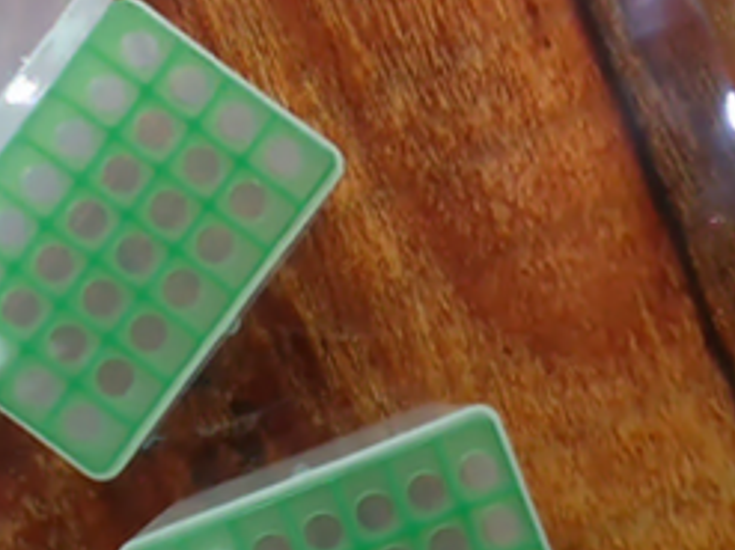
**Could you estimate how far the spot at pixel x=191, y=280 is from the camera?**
40.3 centimeters

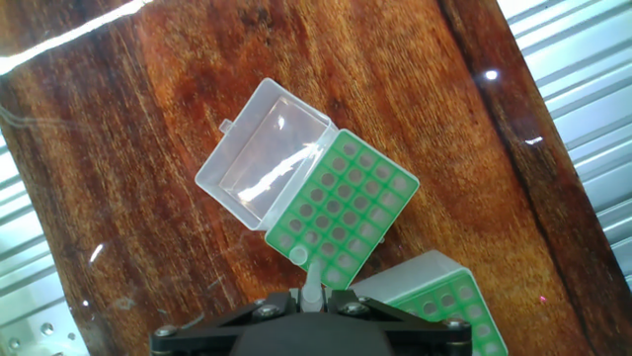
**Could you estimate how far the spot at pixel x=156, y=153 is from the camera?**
53.7 centimeters

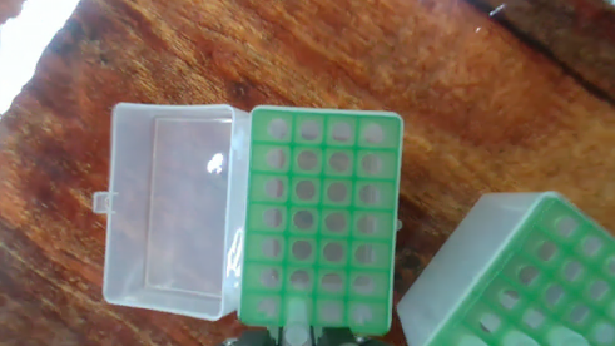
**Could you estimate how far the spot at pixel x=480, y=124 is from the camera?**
44.2 centimeters

